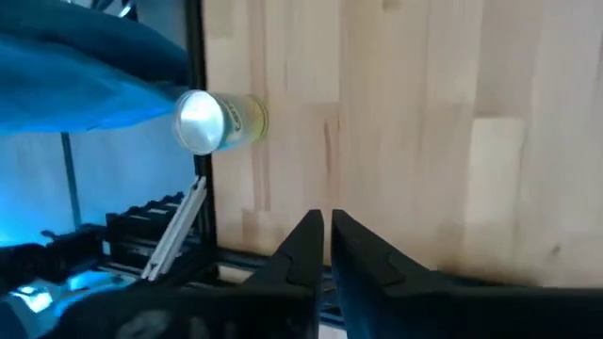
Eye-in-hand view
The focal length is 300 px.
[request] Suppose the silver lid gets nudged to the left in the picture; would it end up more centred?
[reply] no
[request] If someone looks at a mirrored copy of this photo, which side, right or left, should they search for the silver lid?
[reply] right
